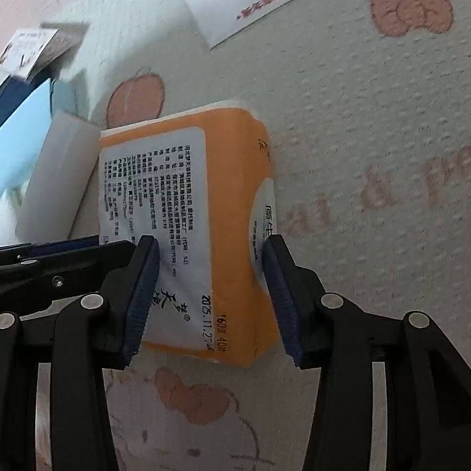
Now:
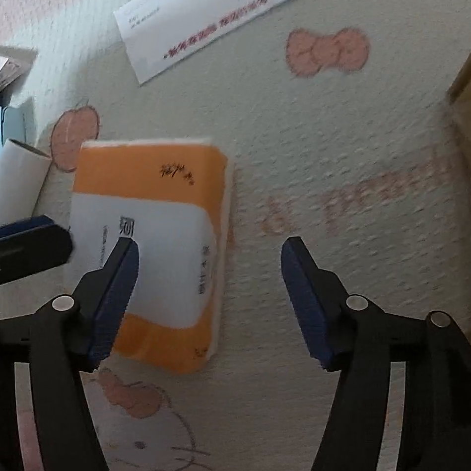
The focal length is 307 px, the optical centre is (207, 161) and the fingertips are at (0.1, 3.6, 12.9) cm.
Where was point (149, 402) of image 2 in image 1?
[213, 406]
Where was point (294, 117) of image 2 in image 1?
[388, 78]
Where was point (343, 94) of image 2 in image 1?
[435, 55]
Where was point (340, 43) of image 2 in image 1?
[424, 5]
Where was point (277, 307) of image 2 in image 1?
[373, 294]
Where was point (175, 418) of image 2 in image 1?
[241, 423]
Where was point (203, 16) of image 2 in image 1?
out of view
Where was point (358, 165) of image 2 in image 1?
[458, 130]
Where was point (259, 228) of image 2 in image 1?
[357, 201]
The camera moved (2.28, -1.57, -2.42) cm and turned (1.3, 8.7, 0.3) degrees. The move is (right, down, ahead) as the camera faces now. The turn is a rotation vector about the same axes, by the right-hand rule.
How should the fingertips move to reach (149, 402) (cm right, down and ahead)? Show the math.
Match in image 1: (213, 406)
Lens distortion: too large to triangulate
Estimated depth ≈ 16.1 cm
Right of the camera ≈ -4.0 cm
Down from the camera ≈ 16.6 cm
Offset = (right, down, depth) - fingertips = (-4.0, 16.6, 16.1) - (0.1, 3.6, 12.9) = (-4.1, 13.0, 3.2) cm
Would the fingertips close on that exact spot? no
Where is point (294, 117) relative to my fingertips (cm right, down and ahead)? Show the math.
Match in image 1: (388, 78)
Lens distortion: too large to triangulate
Estimated depth ≈ 18.0 cm
Right of the camera ≈ 5.3 cm
Down from the camera ≈ -2.7 cm
Offset = (right, down, depth) - fingertips = (5.3, -2.7, 18.0) - (0.1, 3.6, 12.9) = (5.2, -6.3, 5.1) cm
Would the fingertips close on that exact spot? no
